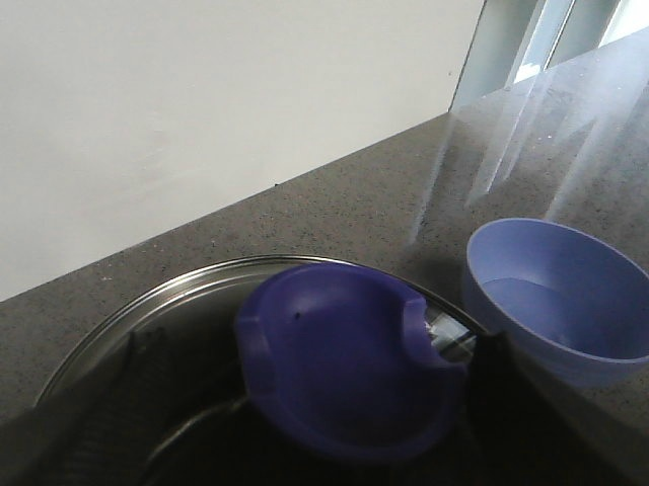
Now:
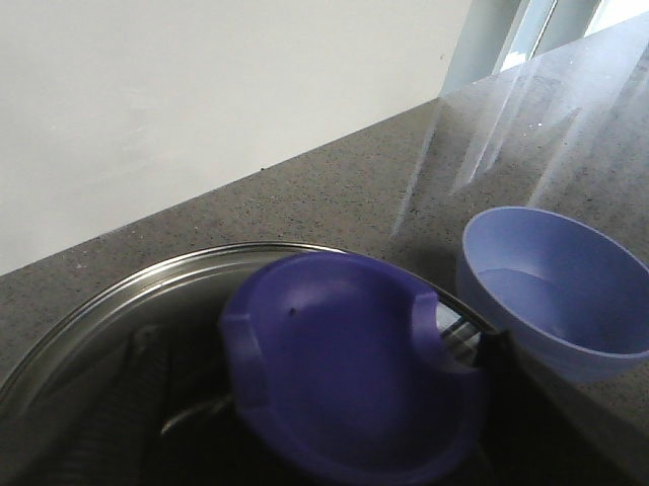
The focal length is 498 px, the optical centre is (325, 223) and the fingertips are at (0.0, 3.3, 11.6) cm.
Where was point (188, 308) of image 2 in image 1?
[203, 314]
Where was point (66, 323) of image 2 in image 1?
[98, 332]
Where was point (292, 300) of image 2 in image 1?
[297, 305]
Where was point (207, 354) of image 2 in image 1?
[221, 357]
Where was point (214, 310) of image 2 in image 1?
[228, 316]
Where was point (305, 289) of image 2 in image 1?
[309, 295]
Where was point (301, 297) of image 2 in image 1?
[305, 303]
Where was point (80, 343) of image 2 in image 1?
[111, 350]
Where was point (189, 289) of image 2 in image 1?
[208, 298]
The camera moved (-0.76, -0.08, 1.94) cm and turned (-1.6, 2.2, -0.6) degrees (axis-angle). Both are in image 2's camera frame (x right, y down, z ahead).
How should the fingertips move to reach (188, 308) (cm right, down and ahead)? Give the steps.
Same point in image 1: (203, 314)
Lens distortion: small, but the shift is too small to rely on once the turn is undone
Depth ~ 18.6 cm
Right of the camera = (x - centre x) * depth / focal length = (188 - 325) * 18.6 / 498 = -5.1 cm
Down from the camera = (y - centre y) * depth / focal length = (308 - 223) * 18.6 / 498 = 3.2 cm
Offset = (right, down, depth) - fingertips = (-5.1, 3.2, 18.6) - (0.0, 3.3, 11.6) = (-5.1, -0.1, 7.0) cm
Would the fingertips close on that exact spot? no
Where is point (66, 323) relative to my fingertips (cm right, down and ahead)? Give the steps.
Same point in image 1: (98, 332)
Lens distortion: small
Corrected for the turn = (98, 332) rotated by (1.6, -2.2, 0.6) degrees = (75, 317)
Disparity in x = 75 - 66 = 9 px, too small to triangulate
Depth ~ 16.1 cm
Right of the camera = (x - centre x) * depth / focal length = (66 - 325) * 16.1 / 498 = -8.4 cm
Down from the camera = (y - centre y) * depth / focal length = (323 - 223) * 16.1 / 498 = 3.2 cm
Offset = (right, down, depth) - fingertips = (-8.4, 3.2, 16.1) - (0.0, 3.3, 11.6) = (-8.4, -0.1, 4.5) cm
Would the fingertips close on that exact spot? no
